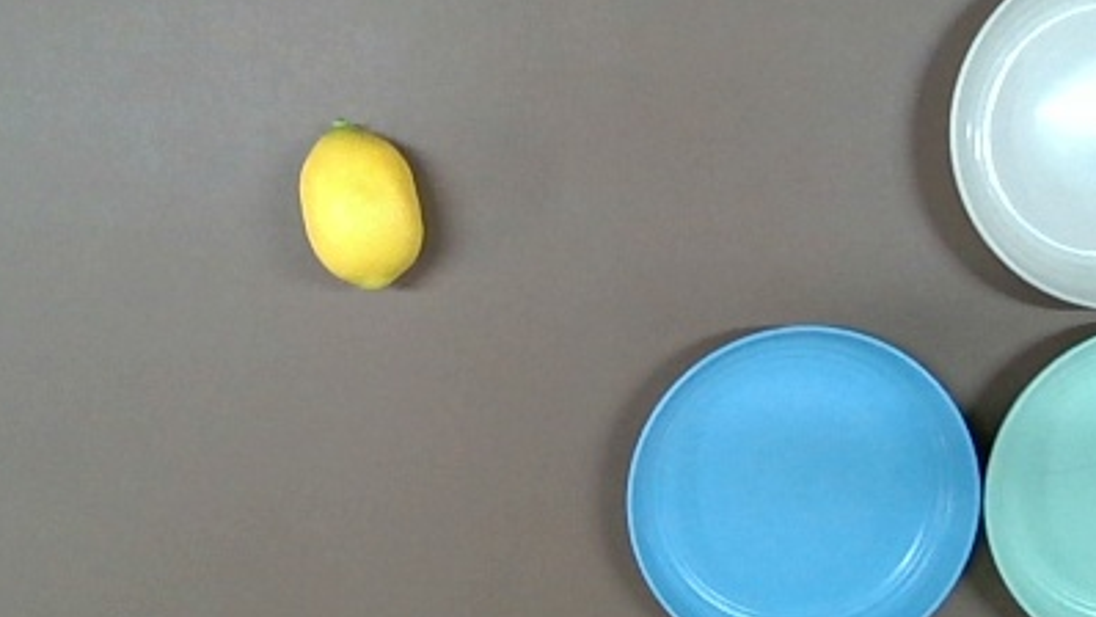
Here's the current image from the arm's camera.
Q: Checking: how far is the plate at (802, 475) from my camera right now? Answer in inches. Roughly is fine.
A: 24 in
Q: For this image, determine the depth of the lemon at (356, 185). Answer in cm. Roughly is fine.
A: 55 cm
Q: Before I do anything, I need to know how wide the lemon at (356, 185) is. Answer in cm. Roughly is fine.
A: 6 cm
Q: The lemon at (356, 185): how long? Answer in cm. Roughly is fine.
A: 9 cm
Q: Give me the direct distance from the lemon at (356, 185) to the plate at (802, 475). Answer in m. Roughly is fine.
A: 0.30 m
